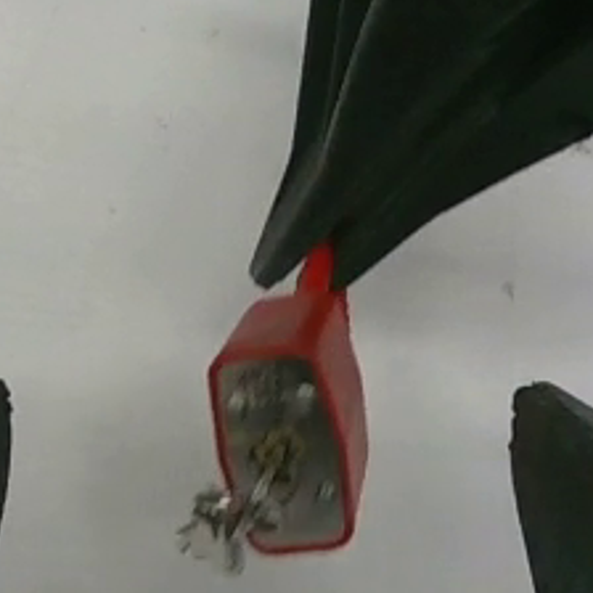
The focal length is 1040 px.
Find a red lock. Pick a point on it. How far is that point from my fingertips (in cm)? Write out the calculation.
Where the fingertips would meet: at (258, 411), depth ≈ 14.9 cm
Red lock: at (287, 390), depth ≈ 19.0 cm
Forward = object depth − fingertip depth = 19.0 − 14.9 = 4.1 cm
Right of the fingertips ≈ 0.5 cm
Down from the fingertips ≈ 0.1 cm
Total distance = √(forward² + right² + down²) = √(4.1² + 0.5² + 0.1²) = 4.1 cm
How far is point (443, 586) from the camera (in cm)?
31.0
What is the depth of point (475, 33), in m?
0.15
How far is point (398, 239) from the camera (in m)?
0.20
